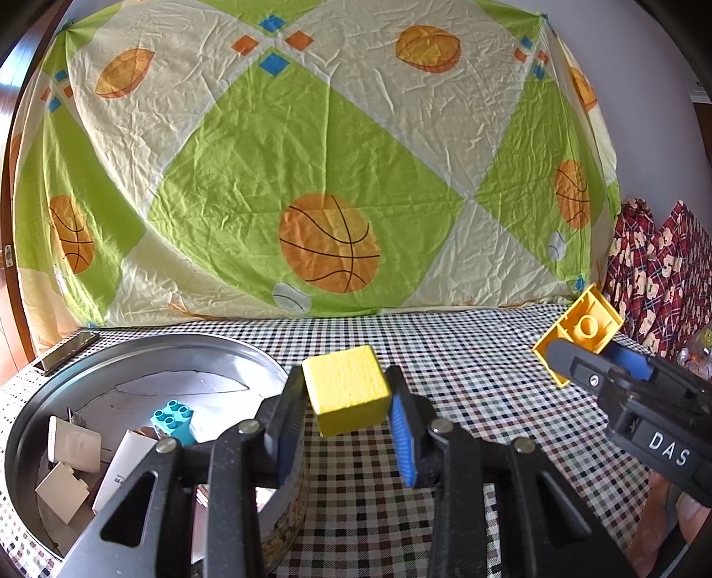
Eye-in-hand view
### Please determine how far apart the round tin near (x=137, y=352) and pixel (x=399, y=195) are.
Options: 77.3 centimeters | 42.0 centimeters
42.0 centimeters

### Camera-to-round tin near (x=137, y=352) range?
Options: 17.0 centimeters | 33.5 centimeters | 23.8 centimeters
23.8 centimeters

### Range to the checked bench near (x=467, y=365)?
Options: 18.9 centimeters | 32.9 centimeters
32.9 centimeters

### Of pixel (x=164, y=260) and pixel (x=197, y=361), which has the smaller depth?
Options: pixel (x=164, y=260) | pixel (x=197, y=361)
pixel (x=197, y=361)

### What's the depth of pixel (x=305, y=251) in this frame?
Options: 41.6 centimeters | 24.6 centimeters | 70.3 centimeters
41.6 centimeters

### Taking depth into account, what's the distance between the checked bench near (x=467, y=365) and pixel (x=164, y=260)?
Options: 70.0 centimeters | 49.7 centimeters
49.7 centimeters

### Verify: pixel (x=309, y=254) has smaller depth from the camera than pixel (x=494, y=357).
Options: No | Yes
No

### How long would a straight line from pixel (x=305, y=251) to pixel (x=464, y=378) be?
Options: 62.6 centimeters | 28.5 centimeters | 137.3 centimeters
28.5 centimeters

